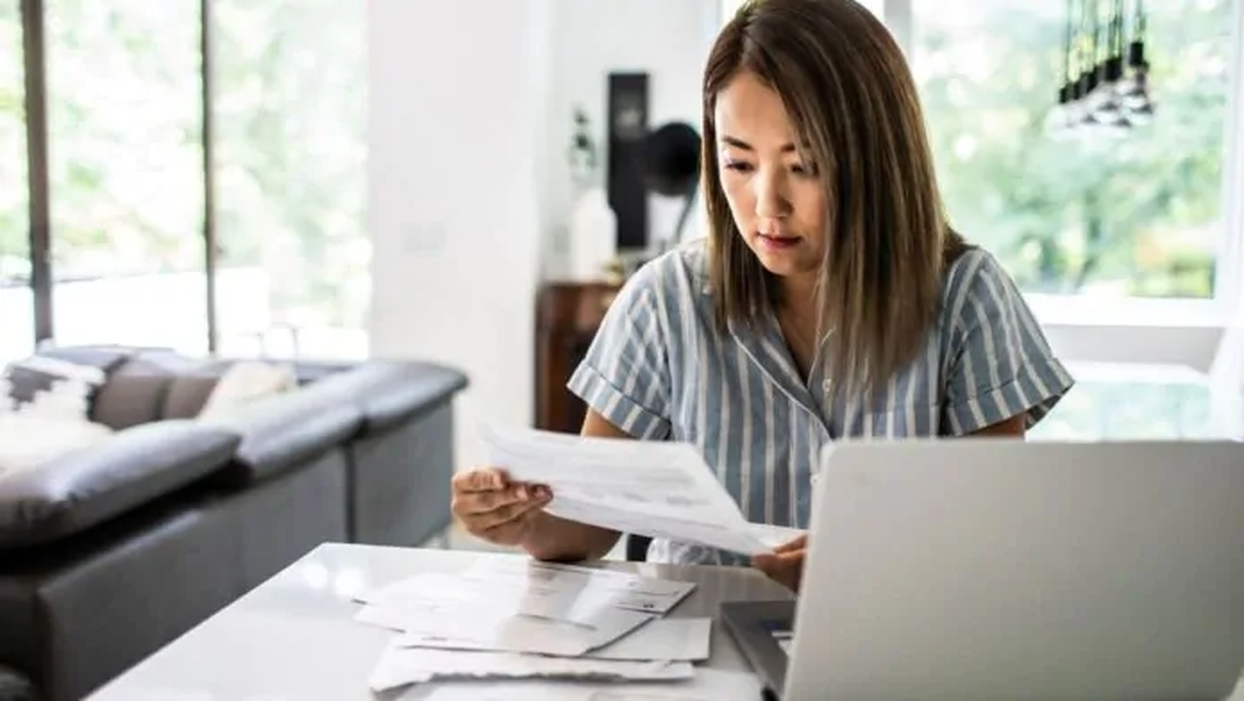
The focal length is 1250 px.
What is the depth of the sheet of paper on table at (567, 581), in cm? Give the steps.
Edge pixels: (471, 565), (683, 600)
True size ~ 19.0 cm
Apparent size = sqrt((683 - 471)**2 + (600 - 565)**2) = 215 px
Distance = focal length * true size / apparent size = 1250 * 19.0 / 215 = 110.5 cm
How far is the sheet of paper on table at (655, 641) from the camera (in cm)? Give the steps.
Edge pixels: (583, 655), (709, 655)
True size ~ 9.7 cm
Apparent size = 709 - 583 = 126 px
Distance = focal length * true size / apparent size = 1250 * 9.7 / 126 = 96.2 cm
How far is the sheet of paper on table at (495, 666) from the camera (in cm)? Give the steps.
Edge pixels: (369, 674), (692, 664)
True size ~ 23.3 cm
Apparent size = sqrt((692 - 369)**2 + (674 - 664)**2) = 323 px
Distance = focal length * true size / apparent size = 1250 * 23.3 / 323 = 90.2 cm
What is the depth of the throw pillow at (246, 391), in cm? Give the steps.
Edge pixels: (196, 416), (297, 380)
True size ~ 26.6 cm
Apparent size = sqrt((297 - 196)**2 + (416 - 380)**2) = 107 px
Distance = focal length * true size / apparent size = 1250 * 26.6 / 107 = 310.7 cm
